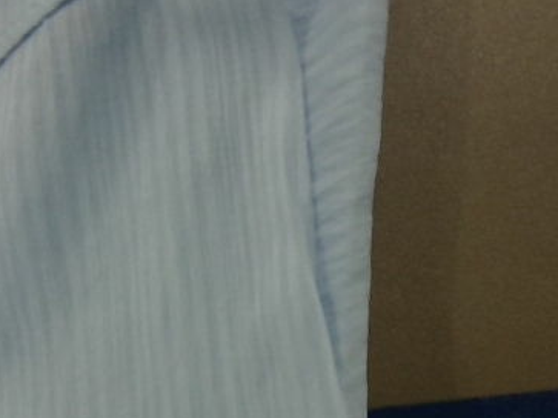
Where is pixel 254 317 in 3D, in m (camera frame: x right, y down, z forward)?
(-0.006, 0.026, 0.167)

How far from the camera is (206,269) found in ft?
0.569

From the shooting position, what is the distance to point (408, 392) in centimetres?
17.0

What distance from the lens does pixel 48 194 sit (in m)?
0.186

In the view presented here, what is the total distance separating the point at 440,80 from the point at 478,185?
0.090ft

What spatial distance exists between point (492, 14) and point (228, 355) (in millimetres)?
104

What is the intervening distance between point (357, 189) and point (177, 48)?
6.1 centimetres

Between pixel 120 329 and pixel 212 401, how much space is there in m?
0.030

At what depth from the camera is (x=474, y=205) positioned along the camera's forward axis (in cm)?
17.1

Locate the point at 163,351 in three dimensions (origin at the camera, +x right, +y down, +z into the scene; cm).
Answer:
(-2.9, 3.5, 17.4)

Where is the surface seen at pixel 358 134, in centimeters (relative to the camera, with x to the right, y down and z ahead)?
(1.8, -1.7, 16.3)

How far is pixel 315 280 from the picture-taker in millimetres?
163

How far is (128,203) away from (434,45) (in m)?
0.086

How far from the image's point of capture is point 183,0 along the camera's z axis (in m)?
0.184

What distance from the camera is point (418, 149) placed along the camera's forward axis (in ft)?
0.573

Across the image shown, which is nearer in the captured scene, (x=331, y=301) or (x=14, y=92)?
(x=331, y=301)

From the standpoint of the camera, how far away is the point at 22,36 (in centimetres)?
19.3

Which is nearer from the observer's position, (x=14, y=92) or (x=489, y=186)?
(x=489, y=186)

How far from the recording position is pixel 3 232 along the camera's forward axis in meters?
0.187

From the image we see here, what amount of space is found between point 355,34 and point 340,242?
0.157 ft
